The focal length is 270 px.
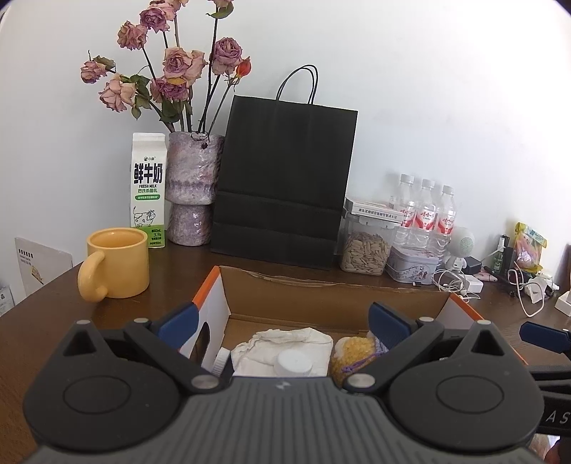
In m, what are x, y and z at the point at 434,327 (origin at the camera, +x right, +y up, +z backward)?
(0.055, -0.032, -0.083)

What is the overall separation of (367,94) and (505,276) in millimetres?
636

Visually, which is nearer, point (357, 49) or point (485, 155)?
point (357, 49)

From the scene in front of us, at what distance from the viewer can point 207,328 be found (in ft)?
0.77

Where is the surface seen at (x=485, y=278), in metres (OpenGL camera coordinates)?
(0.565, -0.111, -0.584)

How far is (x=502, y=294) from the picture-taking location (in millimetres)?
503

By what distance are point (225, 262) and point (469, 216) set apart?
0.64 m

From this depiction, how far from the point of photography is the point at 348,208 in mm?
479

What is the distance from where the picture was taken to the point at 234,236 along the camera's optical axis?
53.0 centimetres

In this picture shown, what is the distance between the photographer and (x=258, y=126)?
480 mm

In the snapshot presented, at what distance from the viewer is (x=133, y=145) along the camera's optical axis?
1.392 feet

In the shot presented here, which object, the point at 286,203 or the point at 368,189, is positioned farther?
the point at 368,189

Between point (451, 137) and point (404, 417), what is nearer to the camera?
point (404, 417)

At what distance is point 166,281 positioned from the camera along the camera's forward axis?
383 millimetres

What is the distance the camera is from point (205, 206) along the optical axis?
537mm

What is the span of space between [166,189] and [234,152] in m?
0.16

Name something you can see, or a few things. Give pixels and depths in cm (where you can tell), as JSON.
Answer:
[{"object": "white bottle cap", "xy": [294, 363], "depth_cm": 18.5}, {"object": "white cloth", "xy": [282, 344]}, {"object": "yellow mug", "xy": [116, 262], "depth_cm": 29.2}, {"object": "open cardboard box", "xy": [332, 296], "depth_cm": 31.4}]

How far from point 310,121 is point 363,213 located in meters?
0.20
